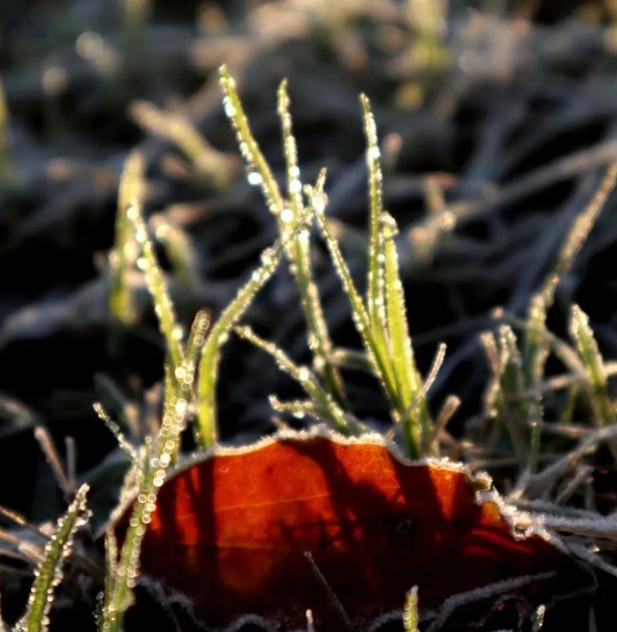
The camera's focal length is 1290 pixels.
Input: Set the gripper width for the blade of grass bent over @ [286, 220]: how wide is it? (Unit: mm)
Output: 3
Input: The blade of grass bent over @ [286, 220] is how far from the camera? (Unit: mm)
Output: 177
